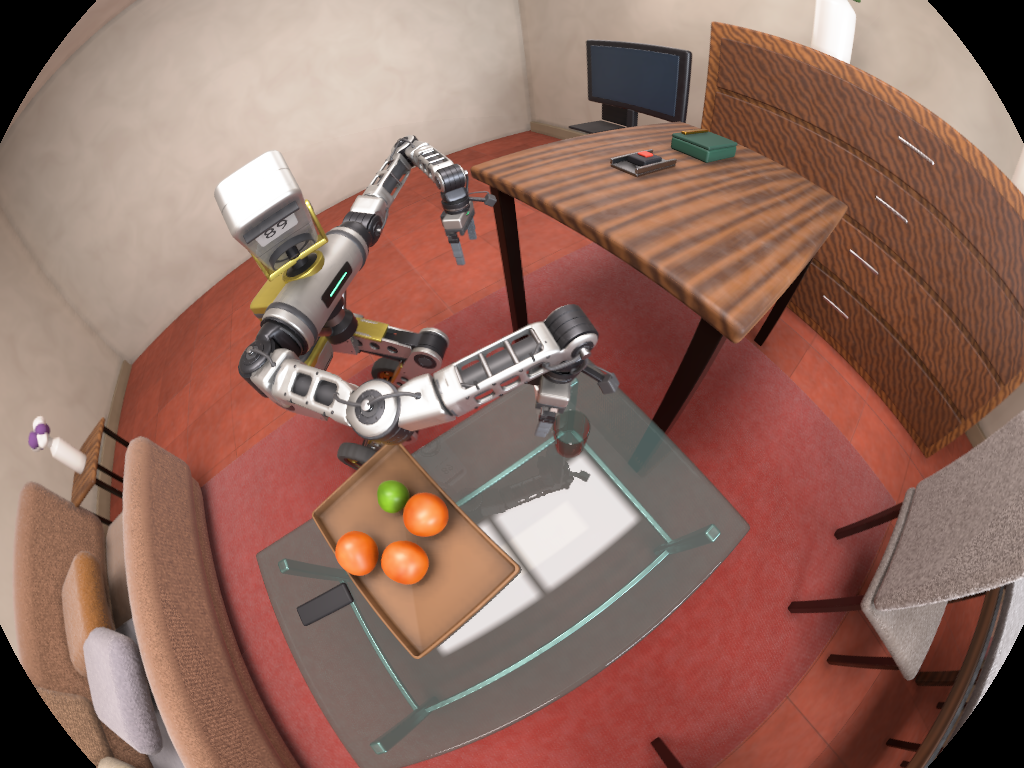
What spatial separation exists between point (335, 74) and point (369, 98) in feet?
1.396

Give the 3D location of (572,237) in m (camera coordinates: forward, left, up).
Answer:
(1.874, -0.359, 0.868)

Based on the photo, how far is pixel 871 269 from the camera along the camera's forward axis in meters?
0.849

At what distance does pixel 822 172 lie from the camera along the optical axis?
2.737ft

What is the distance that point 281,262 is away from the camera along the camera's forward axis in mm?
527

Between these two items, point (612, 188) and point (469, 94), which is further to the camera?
point (469, 94)

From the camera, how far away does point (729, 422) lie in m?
1.133

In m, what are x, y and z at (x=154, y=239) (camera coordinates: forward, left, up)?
(1.633, 3.216, 1.300)

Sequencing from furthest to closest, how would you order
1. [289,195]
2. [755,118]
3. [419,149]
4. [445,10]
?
1. [445,10]
2. [755,118]
3. [419,149]
4. [289,195]

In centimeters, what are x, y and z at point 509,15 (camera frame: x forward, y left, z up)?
(201.4, 2.6, 377.4)

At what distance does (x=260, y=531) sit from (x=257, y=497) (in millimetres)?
161

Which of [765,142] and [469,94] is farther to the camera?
[469,94]

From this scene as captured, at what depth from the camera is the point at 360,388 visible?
441 mm

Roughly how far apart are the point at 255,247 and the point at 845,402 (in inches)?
85.24

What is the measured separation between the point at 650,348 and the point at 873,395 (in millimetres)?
1379

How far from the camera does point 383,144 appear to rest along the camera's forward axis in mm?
2561

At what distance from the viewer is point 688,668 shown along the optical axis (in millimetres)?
696

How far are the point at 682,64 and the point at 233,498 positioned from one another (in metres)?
2.906

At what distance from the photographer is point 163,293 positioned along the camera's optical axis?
1.984 metres

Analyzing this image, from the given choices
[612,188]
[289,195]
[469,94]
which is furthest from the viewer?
[469,94]

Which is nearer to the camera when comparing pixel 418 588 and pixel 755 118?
pixel 418 588

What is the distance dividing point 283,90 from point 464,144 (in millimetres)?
1990

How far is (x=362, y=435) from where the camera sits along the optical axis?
0.429m
